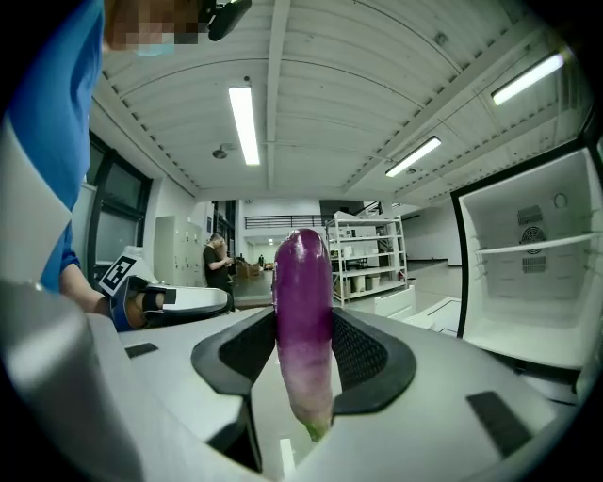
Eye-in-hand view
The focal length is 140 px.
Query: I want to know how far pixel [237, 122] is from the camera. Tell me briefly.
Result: 1.35 metres, roughly.
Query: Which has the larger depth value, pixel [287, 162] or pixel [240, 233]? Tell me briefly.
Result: Pixel [240, 233].
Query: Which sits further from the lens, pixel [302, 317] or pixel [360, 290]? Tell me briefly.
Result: pixel [360, 290]
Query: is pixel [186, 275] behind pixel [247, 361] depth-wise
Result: Yes.
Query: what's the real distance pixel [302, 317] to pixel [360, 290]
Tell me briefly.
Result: About 3.50 metres, straight-line.
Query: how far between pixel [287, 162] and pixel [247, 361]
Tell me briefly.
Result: About 3.08 metres.
